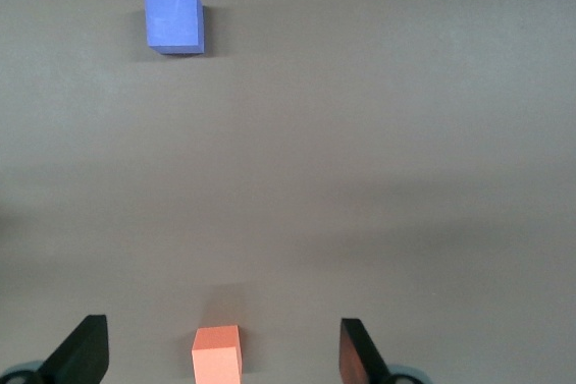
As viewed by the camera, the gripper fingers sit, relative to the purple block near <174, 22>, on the right.
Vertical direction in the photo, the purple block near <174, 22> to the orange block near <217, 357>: down.
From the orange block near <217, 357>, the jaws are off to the right as seen in the photo.
